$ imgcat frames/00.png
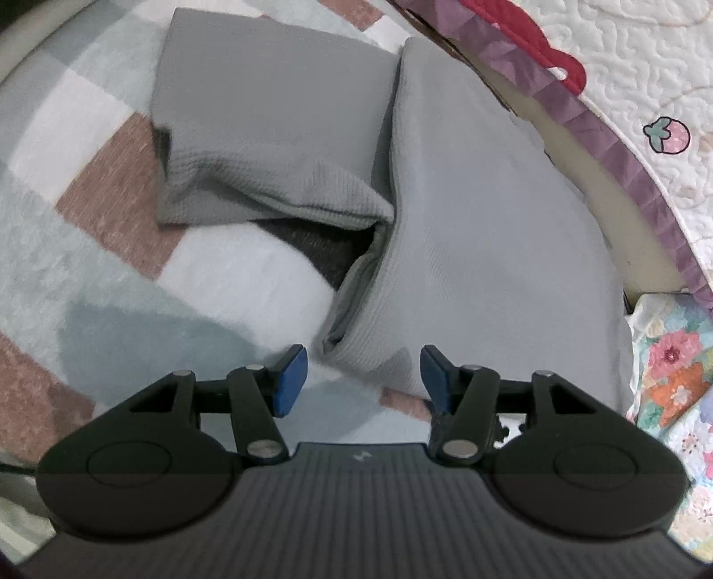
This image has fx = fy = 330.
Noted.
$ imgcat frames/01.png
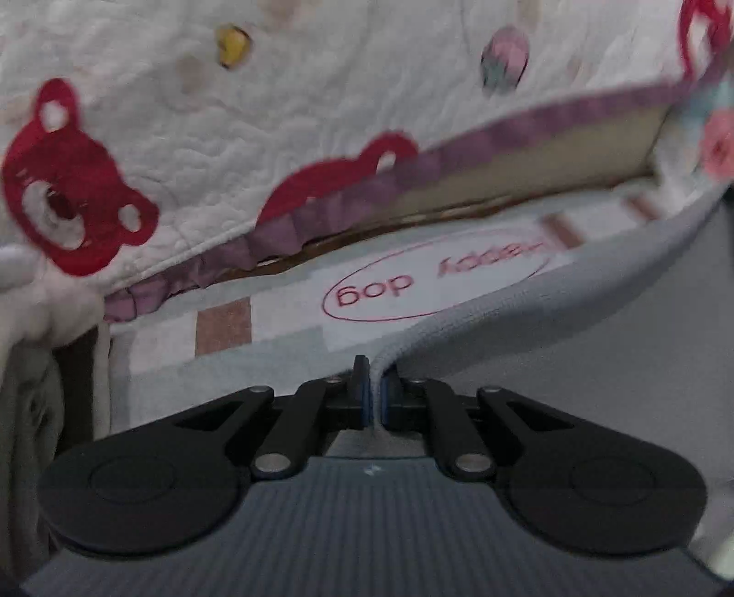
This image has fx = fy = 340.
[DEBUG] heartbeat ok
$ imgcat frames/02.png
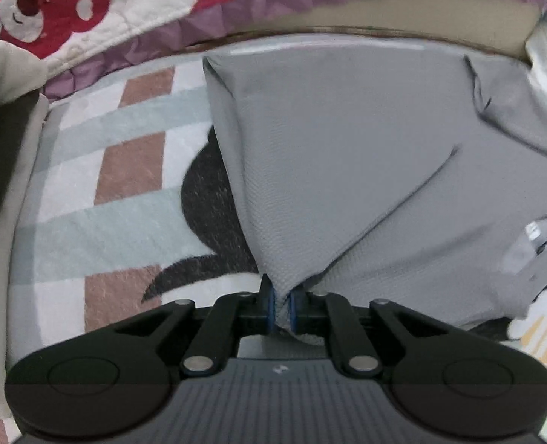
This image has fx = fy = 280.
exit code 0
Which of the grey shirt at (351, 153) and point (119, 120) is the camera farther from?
Point (119, 120).
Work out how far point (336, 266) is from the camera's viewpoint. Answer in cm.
17.7 cm.
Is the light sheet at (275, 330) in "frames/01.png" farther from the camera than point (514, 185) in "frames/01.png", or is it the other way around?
Point (514, 185) in "frames/01.png".
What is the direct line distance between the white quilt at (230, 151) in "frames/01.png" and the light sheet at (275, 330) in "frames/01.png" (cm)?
19.0 cm.
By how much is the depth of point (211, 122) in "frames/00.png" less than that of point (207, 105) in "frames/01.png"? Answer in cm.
11.5 cm.
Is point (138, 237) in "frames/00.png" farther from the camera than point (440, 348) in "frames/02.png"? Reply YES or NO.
YES.
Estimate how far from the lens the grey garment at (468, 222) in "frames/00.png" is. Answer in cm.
23.8 cm.
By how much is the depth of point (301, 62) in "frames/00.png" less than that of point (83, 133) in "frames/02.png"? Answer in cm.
5.7 cm.
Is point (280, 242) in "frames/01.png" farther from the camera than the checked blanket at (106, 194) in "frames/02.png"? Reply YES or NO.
YES.
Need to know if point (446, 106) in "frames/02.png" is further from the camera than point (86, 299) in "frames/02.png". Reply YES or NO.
YES.
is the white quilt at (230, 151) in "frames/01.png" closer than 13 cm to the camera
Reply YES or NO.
NO.
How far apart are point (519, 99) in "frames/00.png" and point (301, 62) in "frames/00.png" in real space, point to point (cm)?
29.6 cm.
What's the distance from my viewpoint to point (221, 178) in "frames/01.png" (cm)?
32.9 cm.
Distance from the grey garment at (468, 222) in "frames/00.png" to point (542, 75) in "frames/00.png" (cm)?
24.9 cm.
